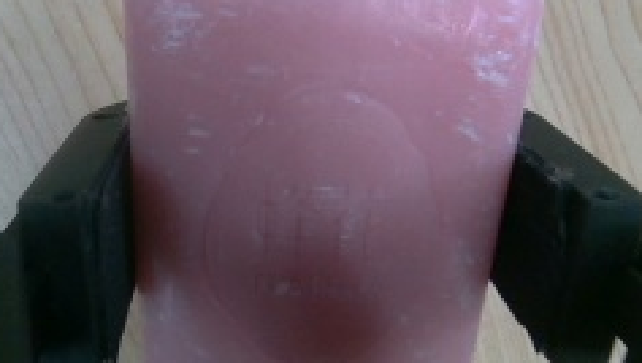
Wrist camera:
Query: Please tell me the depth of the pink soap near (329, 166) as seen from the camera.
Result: About 7.5 centimetres
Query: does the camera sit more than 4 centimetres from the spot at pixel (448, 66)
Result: Yes
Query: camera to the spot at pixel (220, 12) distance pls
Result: About 6.7 centimetres
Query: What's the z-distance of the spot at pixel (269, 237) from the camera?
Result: About 7.9 centimetres
